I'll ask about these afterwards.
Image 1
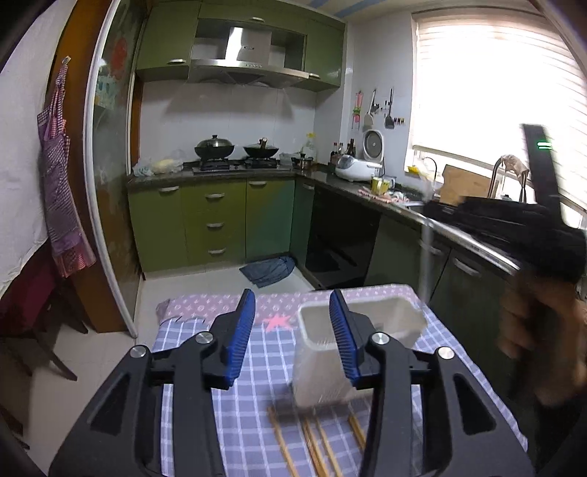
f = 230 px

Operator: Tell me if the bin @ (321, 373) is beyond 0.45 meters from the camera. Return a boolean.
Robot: False
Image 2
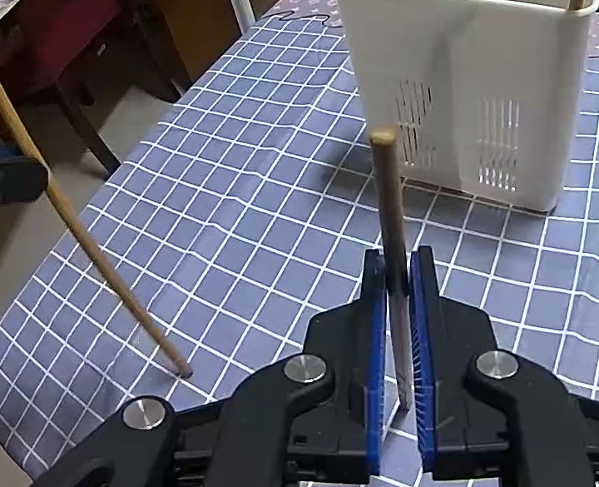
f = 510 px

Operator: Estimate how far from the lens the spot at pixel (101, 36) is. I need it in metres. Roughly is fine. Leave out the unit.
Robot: 1.4
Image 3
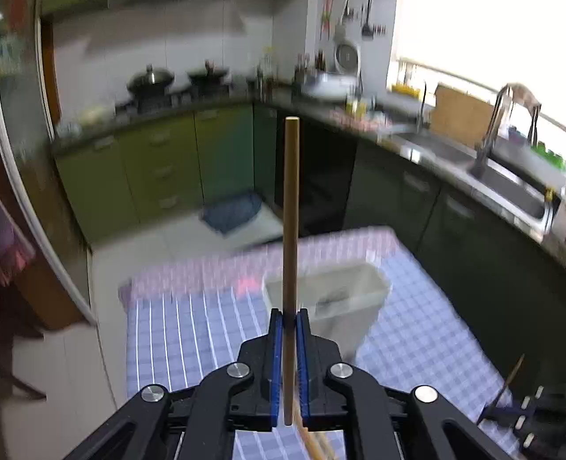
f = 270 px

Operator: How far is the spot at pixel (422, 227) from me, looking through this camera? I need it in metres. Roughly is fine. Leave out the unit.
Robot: 0.9
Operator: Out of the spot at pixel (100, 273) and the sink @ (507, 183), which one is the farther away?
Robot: spot at pixel (100, 273)
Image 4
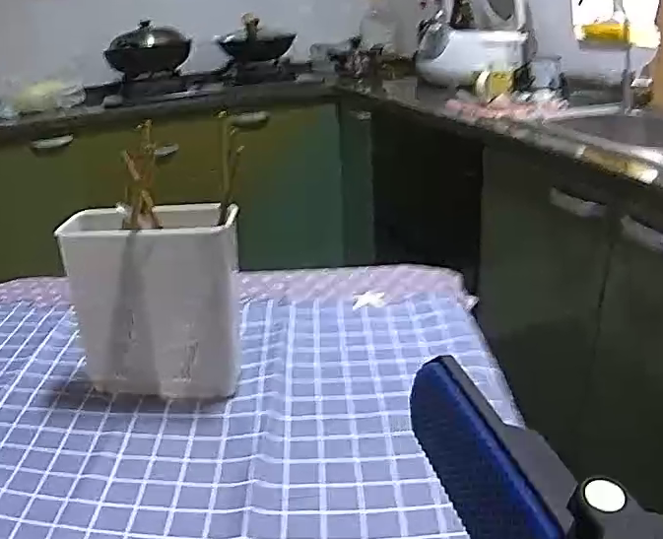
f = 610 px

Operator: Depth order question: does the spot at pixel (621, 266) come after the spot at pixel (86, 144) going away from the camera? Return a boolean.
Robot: False
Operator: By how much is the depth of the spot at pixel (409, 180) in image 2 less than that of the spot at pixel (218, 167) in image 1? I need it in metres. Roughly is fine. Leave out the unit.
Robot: 1.2
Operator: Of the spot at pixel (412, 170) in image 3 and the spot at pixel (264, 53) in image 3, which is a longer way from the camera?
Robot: spot at pixel (264, 53) in image 3
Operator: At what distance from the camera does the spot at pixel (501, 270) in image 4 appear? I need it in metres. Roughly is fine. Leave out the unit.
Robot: 1.2
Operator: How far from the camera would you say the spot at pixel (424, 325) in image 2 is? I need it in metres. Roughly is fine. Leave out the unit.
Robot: 0.1
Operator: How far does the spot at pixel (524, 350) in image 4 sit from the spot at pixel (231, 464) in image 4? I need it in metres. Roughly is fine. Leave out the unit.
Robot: 0.9
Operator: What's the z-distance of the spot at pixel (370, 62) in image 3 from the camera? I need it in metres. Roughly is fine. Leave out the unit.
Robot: 1.4
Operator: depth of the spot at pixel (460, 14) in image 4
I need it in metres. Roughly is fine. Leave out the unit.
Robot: 2.0
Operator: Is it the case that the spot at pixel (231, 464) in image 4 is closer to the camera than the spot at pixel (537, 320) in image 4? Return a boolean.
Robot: True
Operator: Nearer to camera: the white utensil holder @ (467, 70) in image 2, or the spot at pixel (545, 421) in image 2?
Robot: spot at pixel (545, 421) in image 2
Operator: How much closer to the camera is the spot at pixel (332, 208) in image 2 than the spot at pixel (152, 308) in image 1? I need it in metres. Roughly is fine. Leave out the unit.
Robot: 0.9
